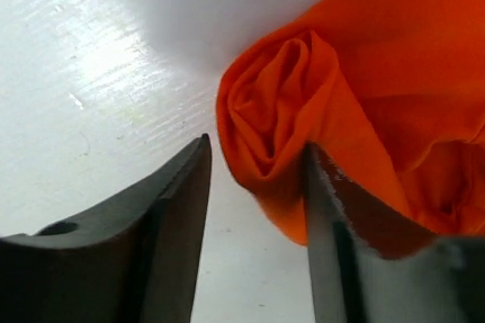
In the pointing direction, the distance still to close between the jaws and the orange cloth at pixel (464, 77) is 33 mm.
In the left-right direction, the orange cloth is displaced from the claw by 79 mm right.
